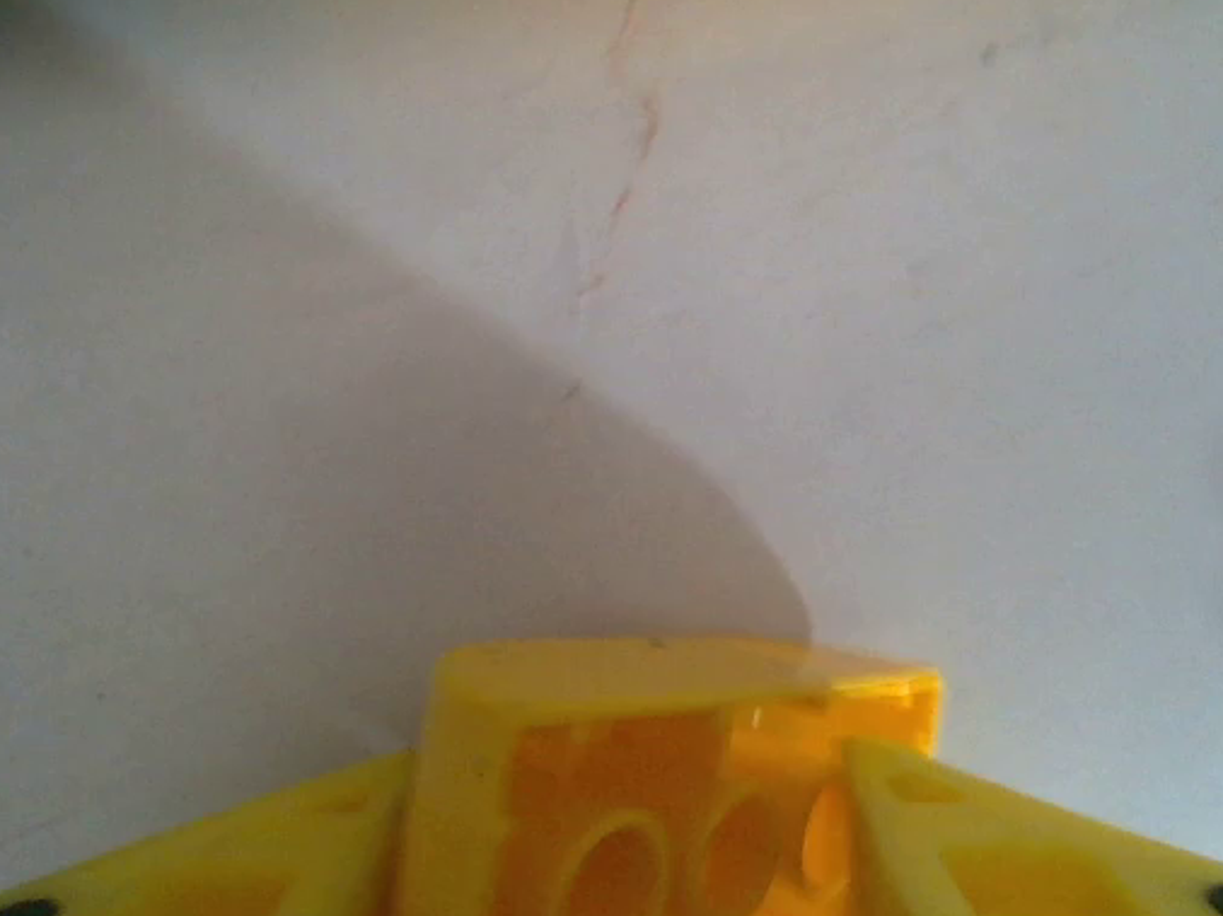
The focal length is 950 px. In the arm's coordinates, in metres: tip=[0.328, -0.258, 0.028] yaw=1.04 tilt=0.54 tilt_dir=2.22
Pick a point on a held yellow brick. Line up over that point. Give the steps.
Held yellow brick: pixel (658, 835)
Spot straight below the gripper: (626, 796)
Error right in the picture ≈ -0.001 m
Error up in the picture ≈ 0.002 m
Picture right, in the arm's axes = (cos(yaw), sin(yaw)) = (cos(1.04), sin(1.04)) = (0.506, 0.862)
Picture up, in the arm's axes = (-sin(yaw), cos(yaw)) = (-0.862, 0.506)
Move = error right × picture right + error up × picture up = -0.001 × (0.506, 0.862) + 0.002 × (-0.862, 0.506) = (-0.002, 0.000) m
Goal = tip + move = (0.328, -0.258) + (-0.002, 0.000) = (0.326, -0.258) m
Distance to move = √((-0.002)² + 0.000²) = 0.002 m
Lined up before moving (within 0.02 m)? 0.002 < 0.02, so yes
